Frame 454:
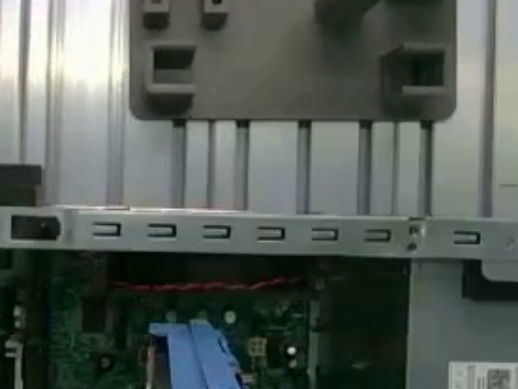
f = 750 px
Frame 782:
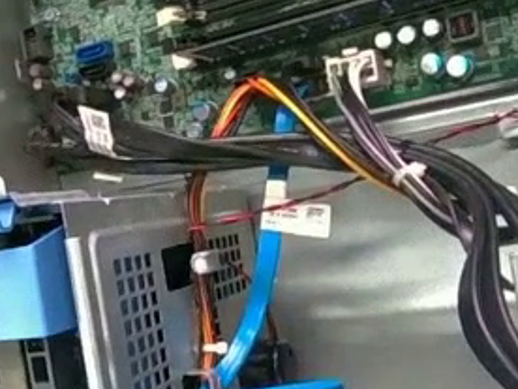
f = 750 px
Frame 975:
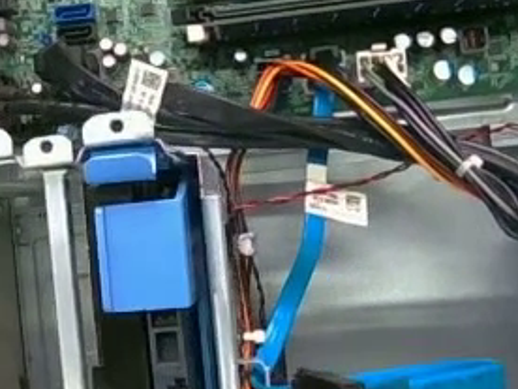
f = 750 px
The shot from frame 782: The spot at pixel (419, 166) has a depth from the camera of 253 millimeters.
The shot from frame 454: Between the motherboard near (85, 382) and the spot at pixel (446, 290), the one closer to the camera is the spot at pixel (446, 290).
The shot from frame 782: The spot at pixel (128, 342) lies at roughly 233 millimeters from the camera.
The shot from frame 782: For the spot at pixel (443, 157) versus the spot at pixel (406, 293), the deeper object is the spot at pixel (406, 293).
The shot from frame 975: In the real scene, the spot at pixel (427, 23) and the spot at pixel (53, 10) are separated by 158 millimeters, point to point.
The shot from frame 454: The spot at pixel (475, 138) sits 509 millimeters from the camera.
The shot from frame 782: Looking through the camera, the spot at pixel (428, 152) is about 258 millimeters away.
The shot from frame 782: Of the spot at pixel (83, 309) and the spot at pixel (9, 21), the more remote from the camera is the spot at pixel (9, 21).
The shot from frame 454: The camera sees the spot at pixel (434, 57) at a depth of 465 millimeters.
